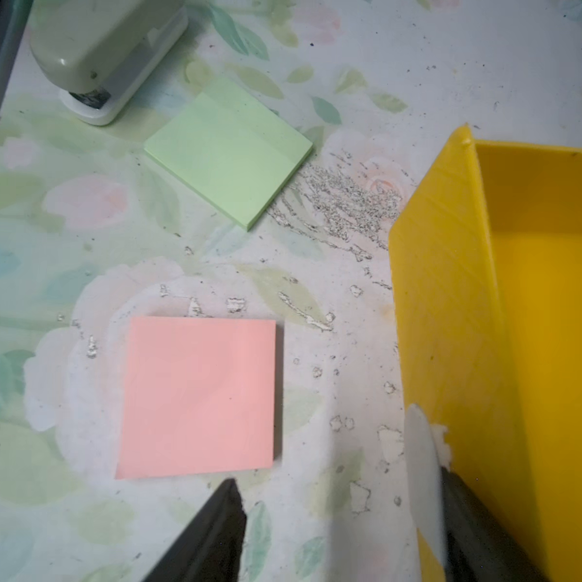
The breadth of the green note located at 227,146 is about eighty-one millimetres.
The z-distance from the camera to the green note located at 227,146 is two hundred sixteen millimetres.
